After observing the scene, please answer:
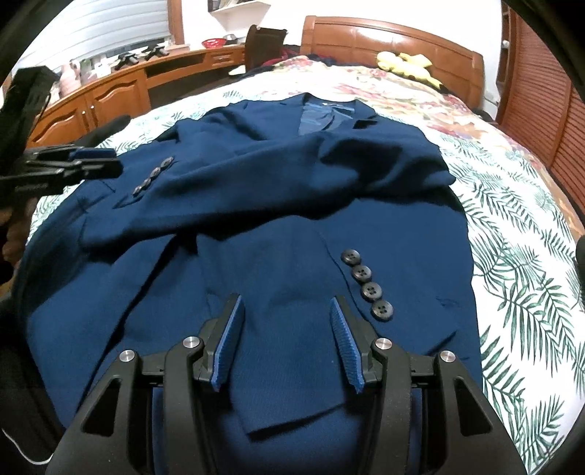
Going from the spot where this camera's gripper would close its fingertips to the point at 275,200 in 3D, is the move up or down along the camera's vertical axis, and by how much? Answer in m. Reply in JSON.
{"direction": "up", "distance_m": 0.067}

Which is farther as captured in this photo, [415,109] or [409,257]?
[415,109]

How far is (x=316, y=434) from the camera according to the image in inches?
2.95

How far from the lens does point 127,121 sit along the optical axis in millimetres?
391

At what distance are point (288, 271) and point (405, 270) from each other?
0.082 metres

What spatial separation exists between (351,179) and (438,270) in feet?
0.338

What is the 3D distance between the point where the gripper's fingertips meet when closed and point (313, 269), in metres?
0.026

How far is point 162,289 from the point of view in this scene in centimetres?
12.1

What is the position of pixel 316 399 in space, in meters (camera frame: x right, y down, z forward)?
(0.014, 0.071, 0.083)

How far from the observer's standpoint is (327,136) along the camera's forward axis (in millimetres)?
176

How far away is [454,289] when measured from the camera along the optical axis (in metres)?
0.125

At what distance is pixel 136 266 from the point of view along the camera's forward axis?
0.117m

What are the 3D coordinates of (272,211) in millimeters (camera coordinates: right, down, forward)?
(-9, -22, 161)

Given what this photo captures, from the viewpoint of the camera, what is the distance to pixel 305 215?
0.173 meters

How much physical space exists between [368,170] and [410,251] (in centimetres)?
8.3

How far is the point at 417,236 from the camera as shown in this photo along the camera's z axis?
161mm

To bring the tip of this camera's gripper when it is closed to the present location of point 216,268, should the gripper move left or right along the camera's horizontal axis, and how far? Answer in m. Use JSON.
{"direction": "left", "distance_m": 0.043}

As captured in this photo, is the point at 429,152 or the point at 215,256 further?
the point at 429,152

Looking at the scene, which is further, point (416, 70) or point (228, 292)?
point (416, 70)

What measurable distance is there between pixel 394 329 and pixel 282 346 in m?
0.063

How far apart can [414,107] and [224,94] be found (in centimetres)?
65.8

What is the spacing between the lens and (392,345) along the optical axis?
72 millimetres

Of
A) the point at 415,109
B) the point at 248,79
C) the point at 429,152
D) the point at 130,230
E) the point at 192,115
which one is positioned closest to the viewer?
the point at 130,230

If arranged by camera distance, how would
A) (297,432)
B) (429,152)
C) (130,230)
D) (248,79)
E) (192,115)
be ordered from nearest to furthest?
1. (297,432)
2. (130,230)
3. (429,152)
4. (192,115)
5. (248,79)

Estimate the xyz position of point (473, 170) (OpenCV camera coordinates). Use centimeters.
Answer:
(33.9, -13.1, 28.6)

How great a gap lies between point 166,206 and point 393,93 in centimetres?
111.4

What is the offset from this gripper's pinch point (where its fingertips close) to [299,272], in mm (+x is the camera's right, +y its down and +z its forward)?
(7, -19, 1)
